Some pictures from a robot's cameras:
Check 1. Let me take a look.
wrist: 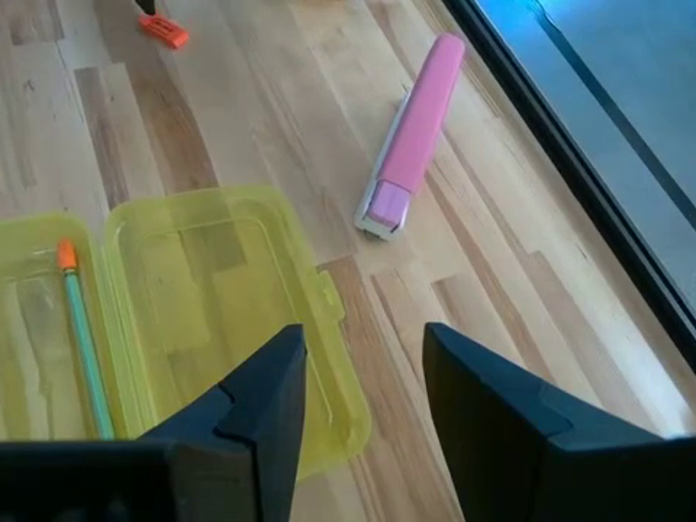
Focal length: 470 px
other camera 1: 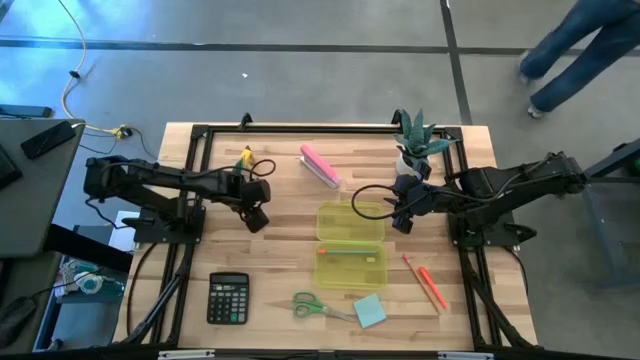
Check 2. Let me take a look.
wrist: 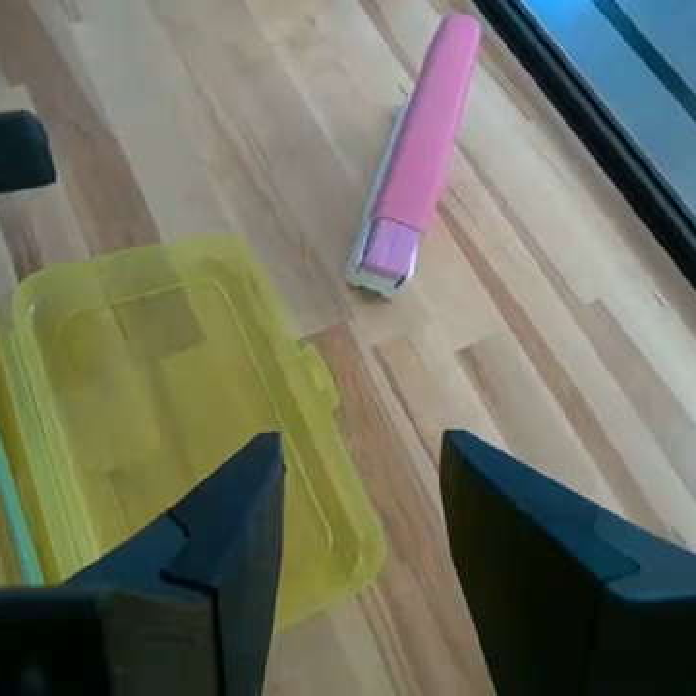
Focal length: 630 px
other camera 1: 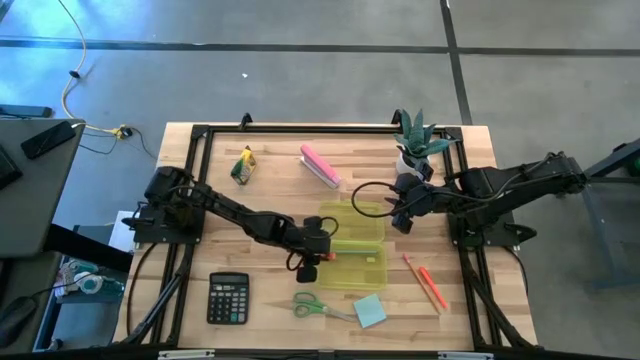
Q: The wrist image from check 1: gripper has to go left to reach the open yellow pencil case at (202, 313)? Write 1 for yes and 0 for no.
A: 1
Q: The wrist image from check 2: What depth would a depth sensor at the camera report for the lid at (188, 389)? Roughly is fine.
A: approx. 0.35 m
